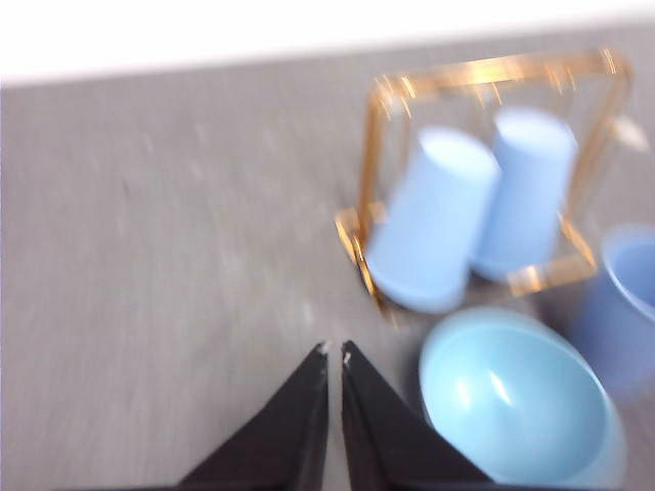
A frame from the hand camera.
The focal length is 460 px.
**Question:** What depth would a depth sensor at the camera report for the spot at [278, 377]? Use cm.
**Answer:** 36.2 cm

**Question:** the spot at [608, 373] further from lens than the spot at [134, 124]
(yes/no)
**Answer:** No

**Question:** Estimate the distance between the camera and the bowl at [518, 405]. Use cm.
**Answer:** 34.3 cm

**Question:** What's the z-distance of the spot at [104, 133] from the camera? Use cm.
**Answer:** 58.4 cm

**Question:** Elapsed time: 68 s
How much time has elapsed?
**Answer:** 68 seconds

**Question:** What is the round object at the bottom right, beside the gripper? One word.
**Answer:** Bowl

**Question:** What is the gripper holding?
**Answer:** The gripper doesn't appear to be holding anything.

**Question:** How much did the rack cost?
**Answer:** Can't tell from the photo.

